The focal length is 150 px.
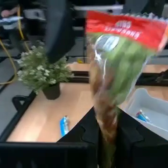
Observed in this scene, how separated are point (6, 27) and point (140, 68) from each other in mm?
2258

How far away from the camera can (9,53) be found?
3.261 meters

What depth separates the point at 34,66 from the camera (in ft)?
1.689

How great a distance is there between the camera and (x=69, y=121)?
535 millimetres

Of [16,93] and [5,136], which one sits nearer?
[5,136]

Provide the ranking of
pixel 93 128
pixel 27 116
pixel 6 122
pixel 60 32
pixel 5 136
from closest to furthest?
1. pixel 93 128
2. pixel 60 32
3. pixel 5 136
4. pixel 27 116
5. pixel 6 122

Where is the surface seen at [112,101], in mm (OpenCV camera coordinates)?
(13, 8, 71)

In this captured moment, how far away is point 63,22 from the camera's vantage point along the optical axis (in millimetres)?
128

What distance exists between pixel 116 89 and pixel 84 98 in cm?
56.1

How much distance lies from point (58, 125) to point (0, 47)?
400.9 centimetres

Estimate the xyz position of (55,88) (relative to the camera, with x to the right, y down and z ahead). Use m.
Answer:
(-0.113, 0.020, 0.607)

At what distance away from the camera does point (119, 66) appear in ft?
0.224

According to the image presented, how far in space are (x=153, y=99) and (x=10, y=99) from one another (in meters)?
2.018

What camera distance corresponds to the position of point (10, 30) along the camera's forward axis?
6.414ft

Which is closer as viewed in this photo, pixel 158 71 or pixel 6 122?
pixel 158 71

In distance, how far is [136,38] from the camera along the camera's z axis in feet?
0.227

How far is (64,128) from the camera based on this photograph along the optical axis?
47.4 centimetres
